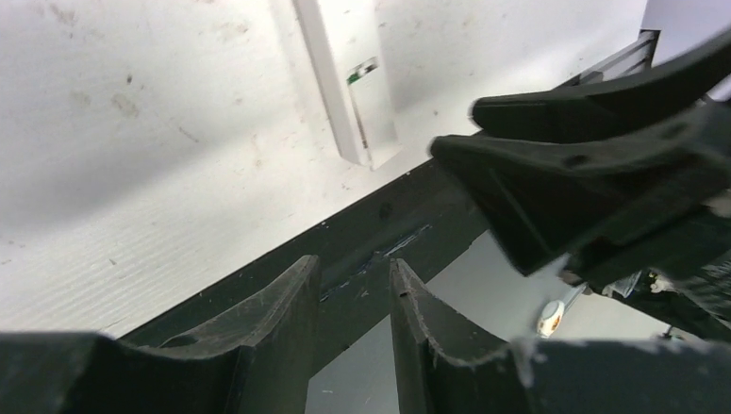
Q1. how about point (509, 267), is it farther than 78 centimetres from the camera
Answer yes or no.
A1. no

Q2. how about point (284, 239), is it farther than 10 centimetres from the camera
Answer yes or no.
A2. yes

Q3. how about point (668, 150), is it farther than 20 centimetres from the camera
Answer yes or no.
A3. no

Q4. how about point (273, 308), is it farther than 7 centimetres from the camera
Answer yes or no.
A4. yes

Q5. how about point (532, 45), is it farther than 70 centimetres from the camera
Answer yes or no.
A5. no

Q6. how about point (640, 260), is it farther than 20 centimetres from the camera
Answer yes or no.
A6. no

